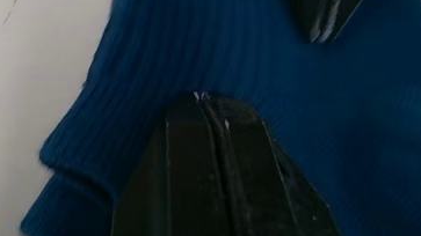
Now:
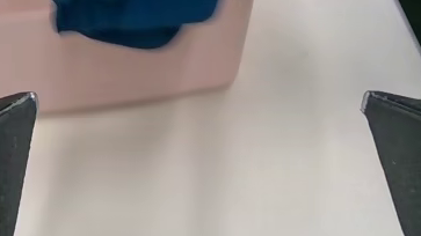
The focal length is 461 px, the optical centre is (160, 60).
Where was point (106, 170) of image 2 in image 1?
out of view
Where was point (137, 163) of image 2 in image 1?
out of view
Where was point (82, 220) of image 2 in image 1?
out of view
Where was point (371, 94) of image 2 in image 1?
on the gripper
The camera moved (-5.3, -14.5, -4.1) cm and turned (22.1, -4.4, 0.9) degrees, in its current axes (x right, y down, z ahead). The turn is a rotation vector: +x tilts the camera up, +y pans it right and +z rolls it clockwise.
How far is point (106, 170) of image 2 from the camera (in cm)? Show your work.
Same point in image 1: out of view, so can't triangulate
Depth ≈ 31.4 cm
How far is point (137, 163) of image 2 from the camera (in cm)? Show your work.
Same point in image 1: out of view, so can't triangulate
Depth ≈ 31.8 cm
